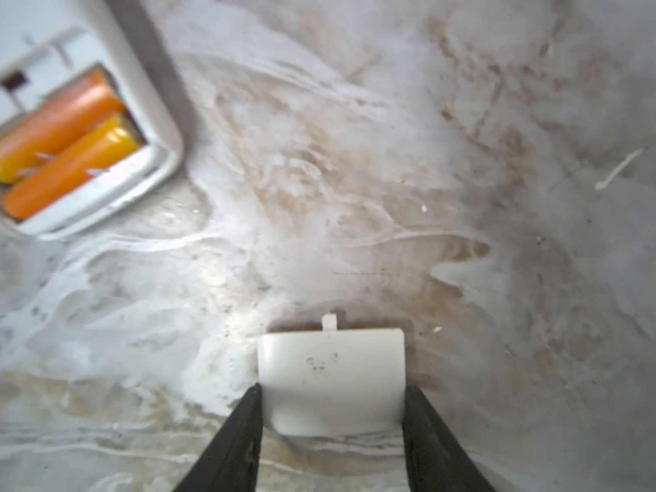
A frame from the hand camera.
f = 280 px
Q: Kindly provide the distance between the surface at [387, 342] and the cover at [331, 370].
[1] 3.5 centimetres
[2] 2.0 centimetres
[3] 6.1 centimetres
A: 2
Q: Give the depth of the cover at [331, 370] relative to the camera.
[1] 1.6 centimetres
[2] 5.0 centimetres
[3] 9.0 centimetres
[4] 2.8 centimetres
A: 3
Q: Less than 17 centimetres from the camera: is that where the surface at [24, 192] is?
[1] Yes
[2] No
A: 1
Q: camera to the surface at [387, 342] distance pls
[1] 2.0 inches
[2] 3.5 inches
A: 2
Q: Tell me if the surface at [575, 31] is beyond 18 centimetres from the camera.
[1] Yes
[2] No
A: 2
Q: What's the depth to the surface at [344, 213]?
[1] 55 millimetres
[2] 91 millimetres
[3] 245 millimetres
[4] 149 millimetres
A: 2
